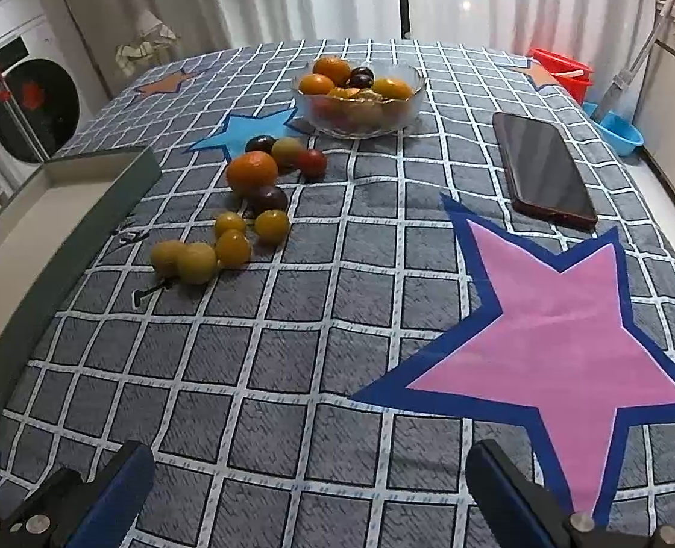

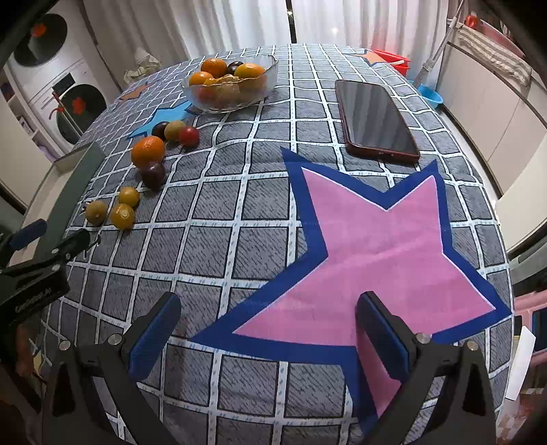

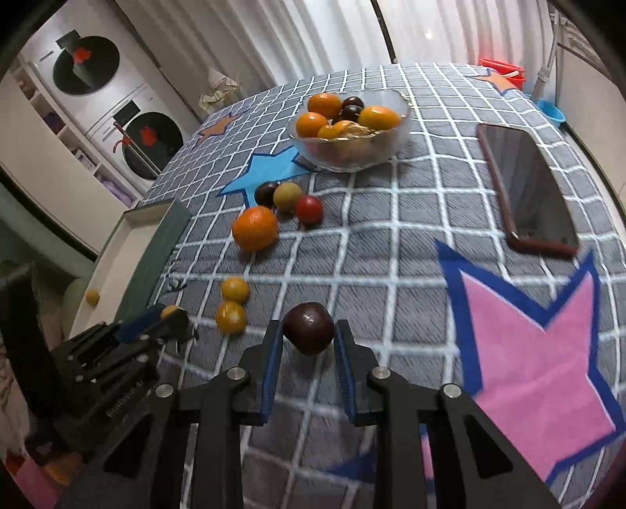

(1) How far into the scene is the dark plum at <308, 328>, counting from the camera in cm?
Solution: approximately 11.7 cm
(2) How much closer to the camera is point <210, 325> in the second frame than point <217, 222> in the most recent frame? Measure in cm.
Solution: 13.6 cm
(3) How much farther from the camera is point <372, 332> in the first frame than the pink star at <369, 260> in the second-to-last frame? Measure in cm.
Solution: 7.6 cm
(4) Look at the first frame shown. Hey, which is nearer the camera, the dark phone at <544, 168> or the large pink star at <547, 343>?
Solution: the large pink star
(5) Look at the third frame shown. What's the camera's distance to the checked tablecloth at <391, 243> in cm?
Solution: approximately 16.0 cm
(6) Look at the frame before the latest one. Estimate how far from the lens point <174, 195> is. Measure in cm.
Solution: approximately 17.1 cm
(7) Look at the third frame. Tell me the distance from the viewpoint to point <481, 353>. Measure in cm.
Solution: approximately 10.5 cm
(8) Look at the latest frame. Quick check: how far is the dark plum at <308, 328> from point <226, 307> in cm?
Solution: approximately 7.7 cm
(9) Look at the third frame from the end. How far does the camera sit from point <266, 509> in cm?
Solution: approximately 14.0 cm
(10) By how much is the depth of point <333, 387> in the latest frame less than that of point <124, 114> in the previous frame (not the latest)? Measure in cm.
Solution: 18.9 cm
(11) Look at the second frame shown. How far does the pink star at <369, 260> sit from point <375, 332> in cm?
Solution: approximately 5.1 cm
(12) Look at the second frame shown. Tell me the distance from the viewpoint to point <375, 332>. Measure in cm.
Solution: approximately 8.4 cm
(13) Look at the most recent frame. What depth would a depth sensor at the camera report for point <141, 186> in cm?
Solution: approximately 116.9 cm
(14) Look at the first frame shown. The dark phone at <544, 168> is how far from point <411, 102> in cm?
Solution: approximately 12.7 cm
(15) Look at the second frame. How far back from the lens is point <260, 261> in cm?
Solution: approximately 13.3 cm
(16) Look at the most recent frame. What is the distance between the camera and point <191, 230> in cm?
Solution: approximately 26.9 cm
